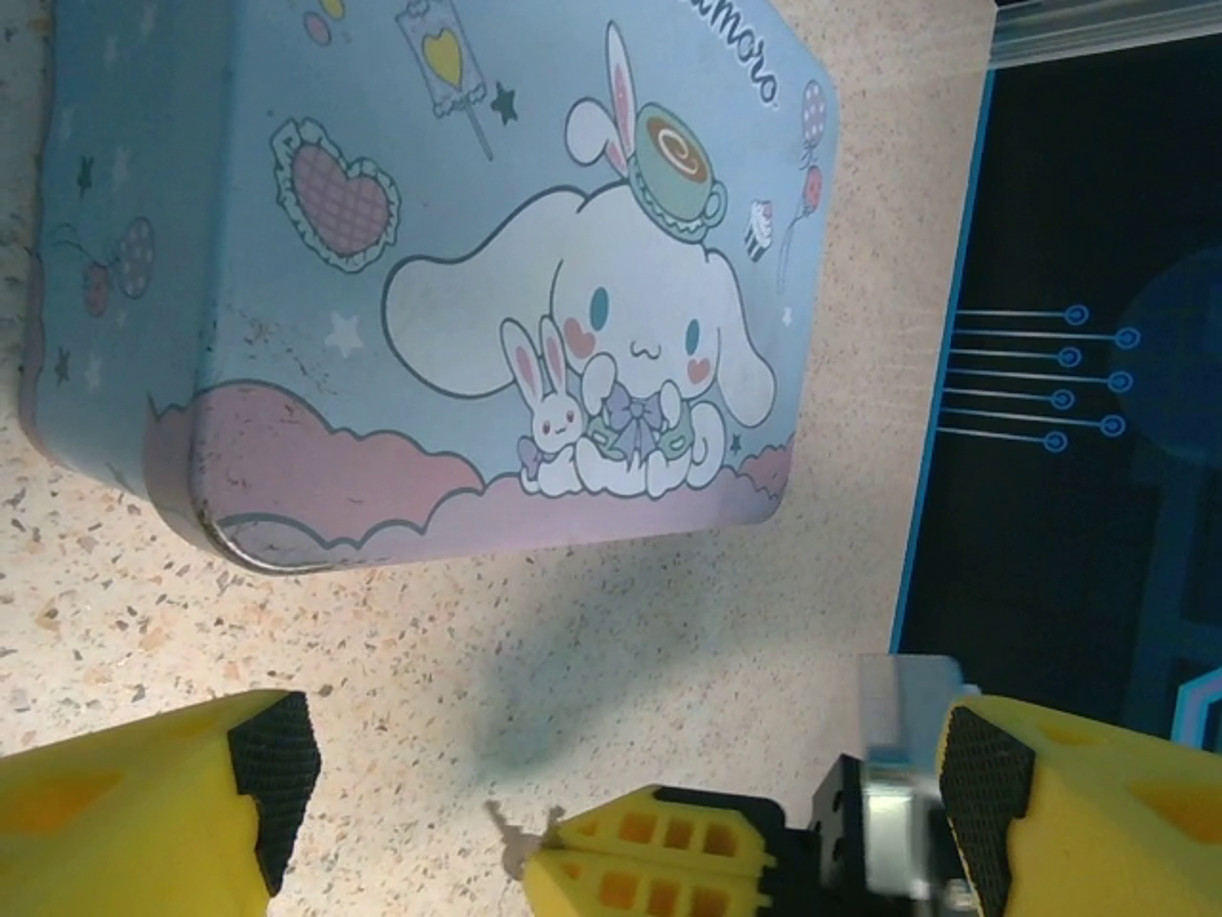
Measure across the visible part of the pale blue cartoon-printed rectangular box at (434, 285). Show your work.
Real size: about 18.2 cm
Edge pixels: (33, 285), (814, 285)
Size in the image = 814 - 33 = 781 px
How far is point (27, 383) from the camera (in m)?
0.13
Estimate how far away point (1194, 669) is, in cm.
55.9
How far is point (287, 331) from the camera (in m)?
0.09
